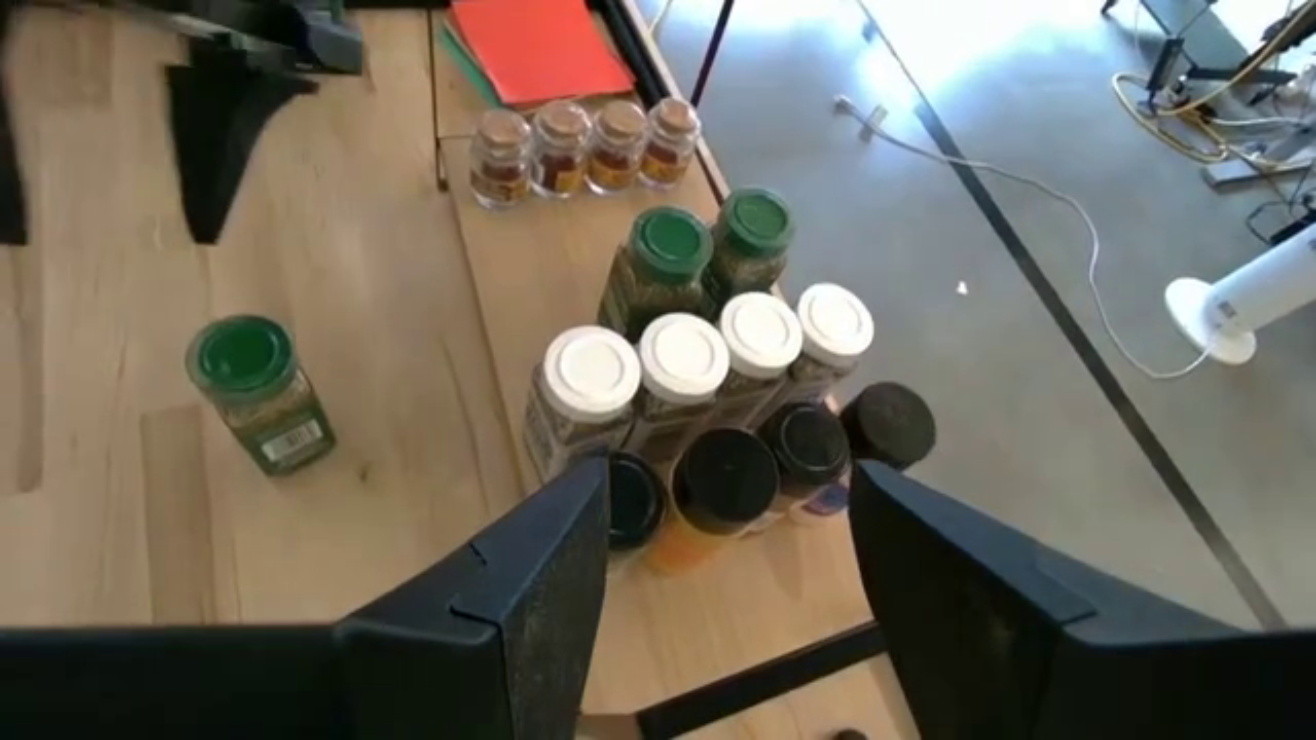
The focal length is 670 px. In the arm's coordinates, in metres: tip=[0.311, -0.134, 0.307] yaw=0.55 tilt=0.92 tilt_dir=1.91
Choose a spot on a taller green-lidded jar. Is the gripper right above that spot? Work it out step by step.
Taller green-lidded jar: pixel (243, 368)
Spot straight below the gripper: (540, 679)
Gap right in the picture ≈ -0.159 m
Gap up in the picture ≈ 0.117 m
Picture right, in the arm's axes = (cos(yaw), sin(yaw)) = (cos(0.55), sin(0.55)) = (0.853, 0.523)
Picture up, in the arm's axes = (-sin(yaw), cos(yaw)) = (-0.523, 0.853)
Move = gap right × picture right + gap up × picture up = -0.159 × (0.853, 0.523) + 0.117 × (-0.523, 0.853) = (-0.197, 0.017) m
New position = tip + move = (0.311, -0.134) + (-0.197, 0.017) = (0.114, -0.117) m
Distance to move = √((-0.197)² + 0.017²) = 0.198 m
Lined up (within 0.02 m)? 0.198 ≥ 0.02, so no
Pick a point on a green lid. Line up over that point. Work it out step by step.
Green lid: pixel (669, 235)
Spot straight below the gripper: (540, 679)
Gap right in the picture ≈ 0.033 m
Gap up in the picture ≈ 0.201 m
Picture right, in the arm's axes = (cos(yaw), sin(yaw)) = (cos(0.55), sin(0.55)) = (0.853, 0.523)
Picture up, in the arm's axes = (-sin(yaw), cos(yaw)) = (-0.523, 0.853)
Move = gap right × picture right + gap up × picture up = 0.033 × (0.853, 0.523) + 0.201 × (-0.523, 0.853) = (-0.077, 0.189) m
New position = tip + move = (0.311, -0.134) + (-0.077, 0.189) = (0.234, 0.055) m
Distance to move = √((-0.077)² + 0.189²) = 0.204 m
Already lined up (within 0.02 m)? 0.204 ≥ 0.02, so no
